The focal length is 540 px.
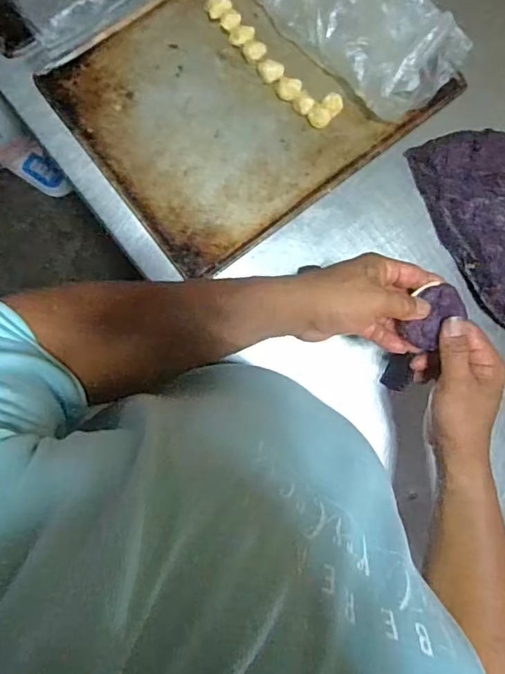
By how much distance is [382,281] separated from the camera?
0.46 meters

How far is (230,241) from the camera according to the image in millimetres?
669

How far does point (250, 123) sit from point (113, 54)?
19.0 centimetres

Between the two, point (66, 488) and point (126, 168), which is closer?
point (66, 488)

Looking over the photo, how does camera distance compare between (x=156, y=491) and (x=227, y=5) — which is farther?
(x=227, y=5)

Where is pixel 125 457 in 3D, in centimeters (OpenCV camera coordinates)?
(-5.5, 5.1, 24.5)

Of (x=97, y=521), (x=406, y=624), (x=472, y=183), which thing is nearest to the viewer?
(x=97, y=521)

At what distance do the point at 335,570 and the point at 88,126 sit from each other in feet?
1.93

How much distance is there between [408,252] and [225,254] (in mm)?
235

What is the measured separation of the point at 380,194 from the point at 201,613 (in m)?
0.59

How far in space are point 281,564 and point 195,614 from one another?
0.06 metres

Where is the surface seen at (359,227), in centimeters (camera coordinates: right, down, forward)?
(13.8, -14.3, 67.8)

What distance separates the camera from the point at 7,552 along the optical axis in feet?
0.59

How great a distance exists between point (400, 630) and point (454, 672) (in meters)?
0.03

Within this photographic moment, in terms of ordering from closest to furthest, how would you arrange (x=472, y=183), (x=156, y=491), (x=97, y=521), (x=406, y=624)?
(x=97, y=521) < (x=156, y=491) < (x=406, y=624) < (x=472, y=183)

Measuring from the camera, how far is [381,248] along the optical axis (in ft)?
2.24

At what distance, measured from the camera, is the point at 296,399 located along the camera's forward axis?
46.0cm

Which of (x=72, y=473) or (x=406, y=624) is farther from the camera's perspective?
(x=406, y=624)

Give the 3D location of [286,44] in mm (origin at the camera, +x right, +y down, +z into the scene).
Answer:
(45, -387, 683)

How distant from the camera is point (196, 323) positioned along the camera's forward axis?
421mm

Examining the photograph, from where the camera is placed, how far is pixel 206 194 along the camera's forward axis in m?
0.67

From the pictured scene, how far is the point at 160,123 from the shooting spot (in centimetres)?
67.4

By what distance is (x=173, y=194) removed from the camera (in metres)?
0.67
